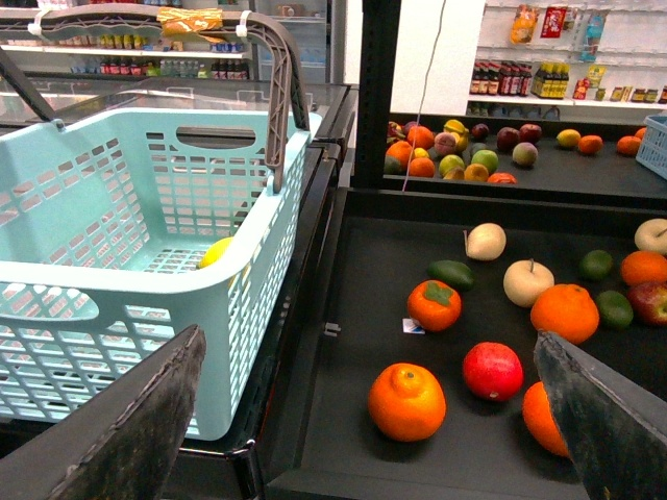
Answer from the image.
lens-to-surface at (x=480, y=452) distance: 19.9 inches
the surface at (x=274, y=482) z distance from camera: 15.8 inches
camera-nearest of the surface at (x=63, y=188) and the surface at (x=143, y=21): The surface at (x=143, y=21)
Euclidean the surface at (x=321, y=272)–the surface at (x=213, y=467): 15.4 inches
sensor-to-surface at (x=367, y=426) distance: 21.0 inches
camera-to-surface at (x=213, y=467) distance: 13.6 inches
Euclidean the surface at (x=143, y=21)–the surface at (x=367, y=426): 19.5 inches
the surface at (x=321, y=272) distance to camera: 27.5 inches
